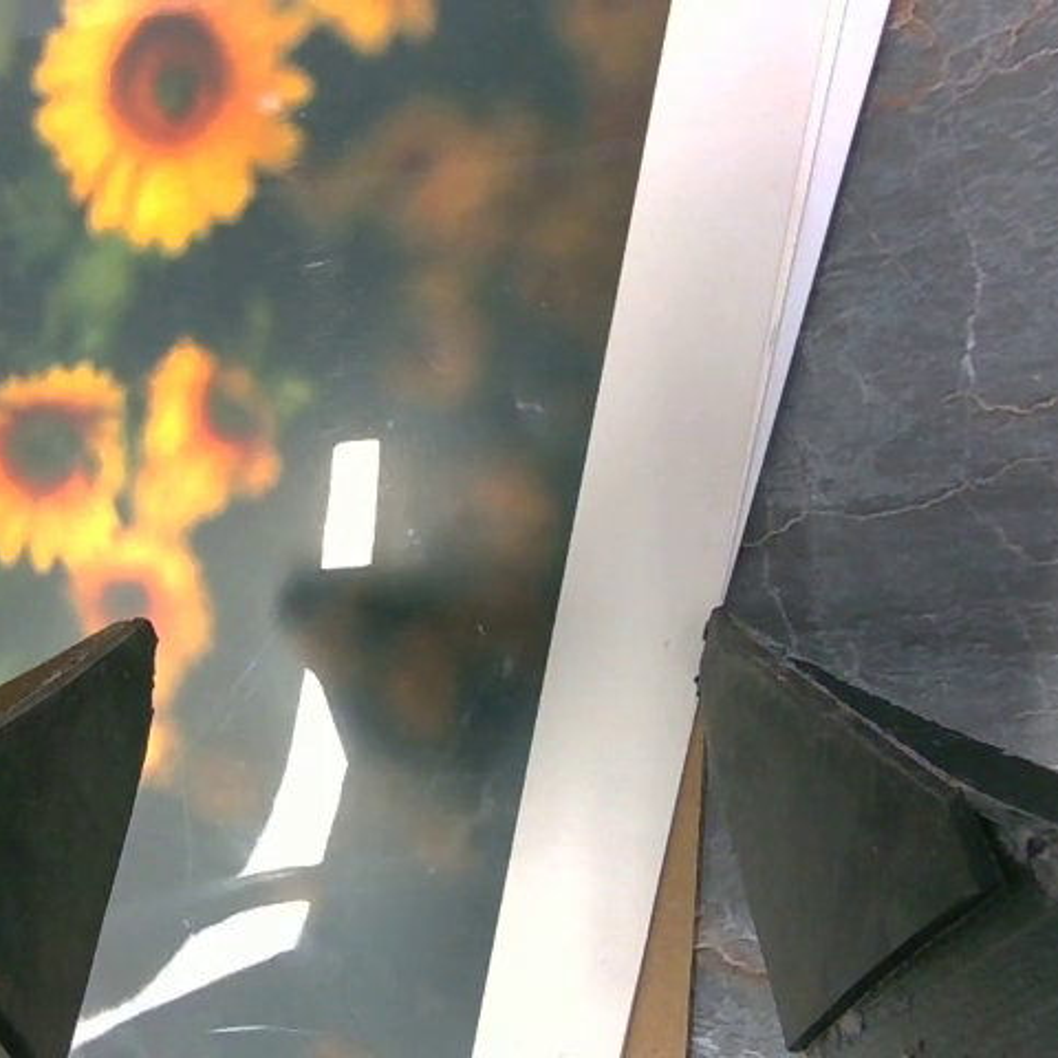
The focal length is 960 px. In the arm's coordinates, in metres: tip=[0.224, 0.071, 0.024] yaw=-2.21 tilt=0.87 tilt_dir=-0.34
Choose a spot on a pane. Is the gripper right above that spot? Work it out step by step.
Pane: pixel (58, 318)
Going straight down, the gripper lands at: (457, 623)
Gap right in the image ≈ -0.082 m
Gap up in the image ≈ 0.056 m
Image right, in the arm's axes = (cos(yaw), sin(yaw)) = (cos(-2.21), sin(-2.21)) = (-0.597, -0.803)
Image up, in the arm's axes = (-sin(yaw), cos(yaw)) = (0.803, -0.597)
Move = gap right × image right + gap up × image up = -0.082 × (-0.597, -0.803) + 0.056 × (0.803, -0.597) = (0.094, 0.032) m
Target = tip + move = (0.224, 0.071) + (0.094, 0.032) = (0.318, 0.103) m
Distance to move = √(0.094² + 0.032²) = 0.099 m
Lined up (within 0.02 m)? 0.099 ≥ 0.02, so no
